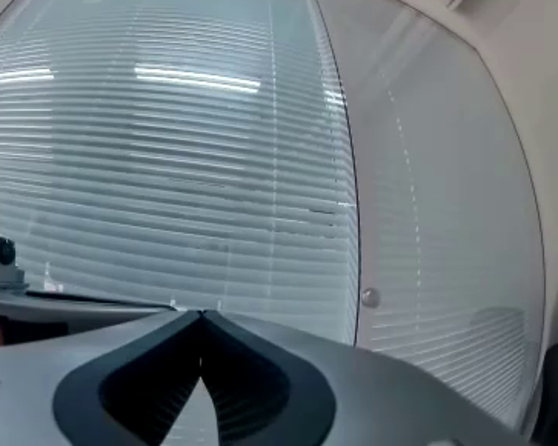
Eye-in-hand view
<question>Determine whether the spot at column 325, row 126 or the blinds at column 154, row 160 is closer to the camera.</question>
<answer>The blinds at column 154, row 160.</answer>
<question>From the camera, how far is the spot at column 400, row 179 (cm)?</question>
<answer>54.7 centimeters.</answer>
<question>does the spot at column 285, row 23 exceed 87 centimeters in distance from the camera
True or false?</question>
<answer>False.</answer>
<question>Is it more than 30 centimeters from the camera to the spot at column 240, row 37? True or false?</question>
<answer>True.</answer>
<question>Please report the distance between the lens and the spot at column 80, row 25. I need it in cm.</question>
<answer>34.6 centimeters.</answer>
